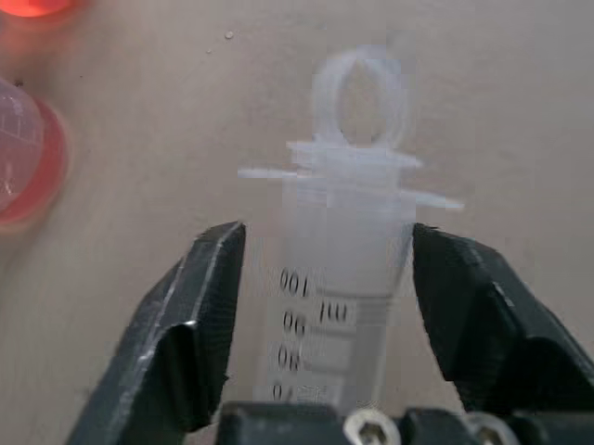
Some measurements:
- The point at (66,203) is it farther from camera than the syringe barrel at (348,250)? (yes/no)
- yes
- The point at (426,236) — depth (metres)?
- approximately 0.100 m
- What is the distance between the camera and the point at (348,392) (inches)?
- approximately 4.1 in
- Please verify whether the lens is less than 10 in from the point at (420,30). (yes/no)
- yes
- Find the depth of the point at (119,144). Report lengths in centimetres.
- approximately 15.8 cm
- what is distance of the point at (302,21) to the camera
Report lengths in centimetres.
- approximately 15.5 cm
